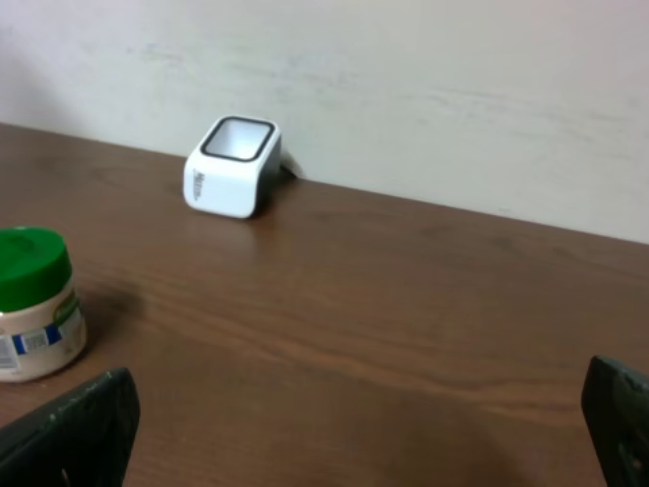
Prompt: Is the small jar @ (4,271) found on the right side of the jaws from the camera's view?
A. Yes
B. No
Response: B

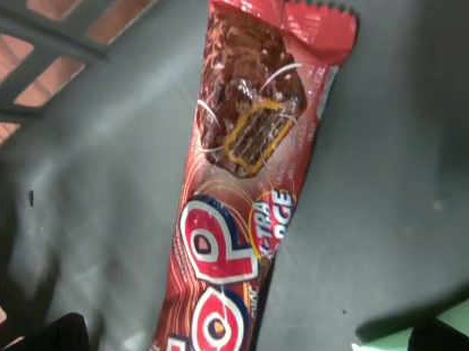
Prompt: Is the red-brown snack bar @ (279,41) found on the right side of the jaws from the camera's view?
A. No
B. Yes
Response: B

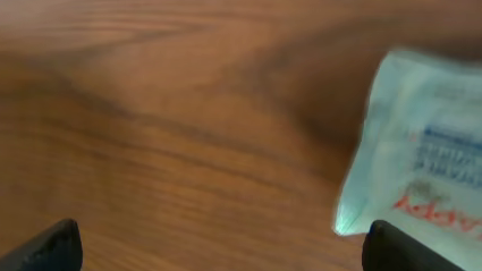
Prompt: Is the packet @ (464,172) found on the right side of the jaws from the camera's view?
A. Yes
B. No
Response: A

